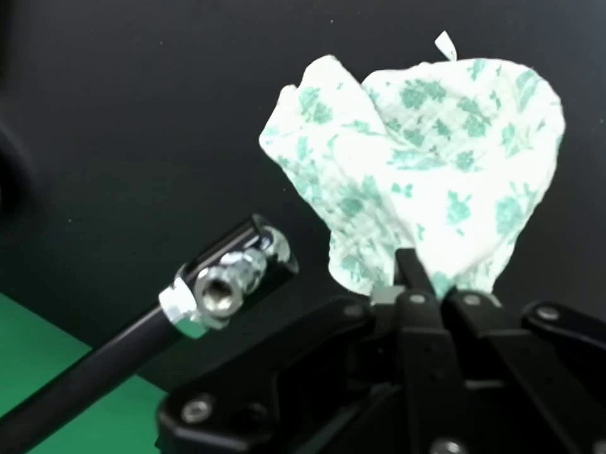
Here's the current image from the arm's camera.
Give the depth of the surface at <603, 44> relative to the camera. 24.0 cm.
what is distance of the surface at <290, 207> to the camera 34.0 cm.
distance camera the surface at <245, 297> 18.3 cm.
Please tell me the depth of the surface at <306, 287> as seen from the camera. 36.3 cm.
